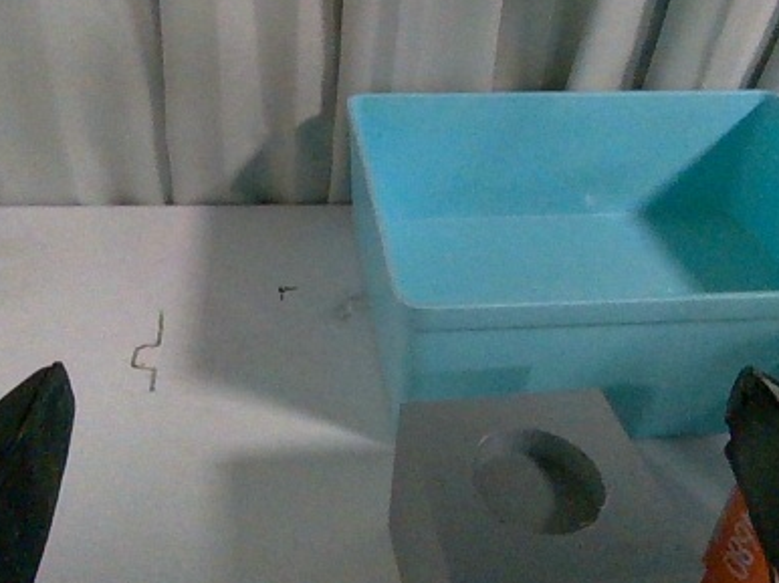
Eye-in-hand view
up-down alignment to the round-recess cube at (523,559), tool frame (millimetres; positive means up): -177
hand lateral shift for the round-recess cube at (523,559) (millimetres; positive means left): -66
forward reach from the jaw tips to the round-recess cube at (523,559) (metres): 0.103
